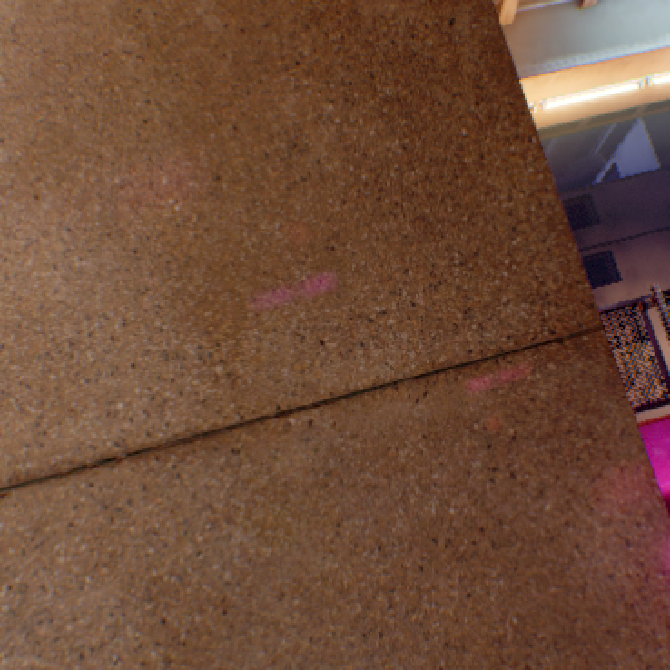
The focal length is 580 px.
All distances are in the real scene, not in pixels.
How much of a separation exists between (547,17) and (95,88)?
496 inches

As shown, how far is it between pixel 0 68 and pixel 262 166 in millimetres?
580

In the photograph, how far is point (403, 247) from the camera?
113cm

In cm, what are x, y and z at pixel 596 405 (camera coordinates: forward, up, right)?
(102, -13, 49)

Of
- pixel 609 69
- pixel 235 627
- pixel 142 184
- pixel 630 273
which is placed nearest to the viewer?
pixel 235 627

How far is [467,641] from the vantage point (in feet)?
3.15

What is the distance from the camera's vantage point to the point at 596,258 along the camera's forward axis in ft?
89.7

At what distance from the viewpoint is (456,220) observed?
1127mm

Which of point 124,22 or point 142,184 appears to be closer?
point 142,184

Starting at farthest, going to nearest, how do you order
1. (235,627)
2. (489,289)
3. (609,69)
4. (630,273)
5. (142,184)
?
(630,273)
(609,69)
(142,184)
(489,289)
(235,627)

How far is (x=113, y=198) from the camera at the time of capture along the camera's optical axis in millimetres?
1206

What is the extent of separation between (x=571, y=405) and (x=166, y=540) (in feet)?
2.49

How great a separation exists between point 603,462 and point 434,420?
317 millimetres

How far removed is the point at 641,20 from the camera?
1108 centimetres

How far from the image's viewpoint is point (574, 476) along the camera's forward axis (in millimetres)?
999

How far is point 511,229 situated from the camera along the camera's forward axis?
1.11 meters

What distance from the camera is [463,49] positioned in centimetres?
121

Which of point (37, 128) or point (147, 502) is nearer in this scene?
point (147, 502)

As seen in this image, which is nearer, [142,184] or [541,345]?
[541,345]

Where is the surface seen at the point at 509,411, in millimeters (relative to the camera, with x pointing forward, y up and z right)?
(1036, -141, 325)

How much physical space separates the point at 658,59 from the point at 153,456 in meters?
13.7

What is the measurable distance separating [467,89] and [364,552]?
36.8 inches

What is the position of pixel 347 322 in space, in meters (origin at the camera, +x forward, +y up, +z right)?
(1.10, 0.02, 0.03)
